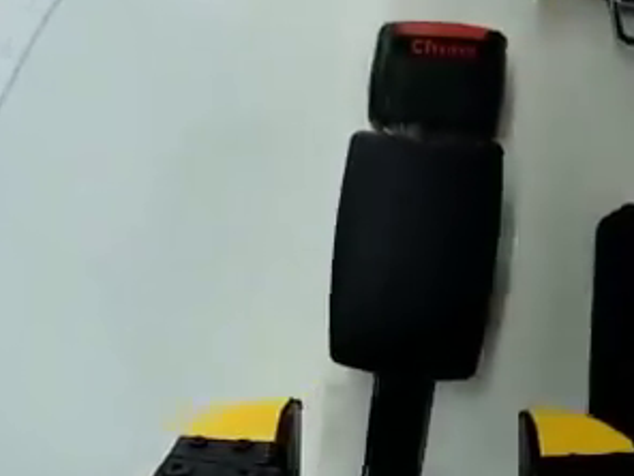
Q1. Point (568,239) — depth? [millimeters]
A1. 143 millimeters

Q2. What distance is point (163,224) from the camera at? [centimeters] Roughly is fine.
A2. 18 centimeters

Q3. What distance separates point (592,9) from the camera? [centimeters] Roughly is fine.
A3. 17 centimeters

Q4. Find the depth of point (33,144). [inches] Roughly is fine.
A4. 8 inches

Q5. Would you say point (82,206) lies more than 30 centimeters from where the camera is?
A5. no

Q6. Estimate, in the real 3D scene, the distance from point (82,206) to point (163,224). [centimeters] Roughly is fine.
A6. 5 centimeters

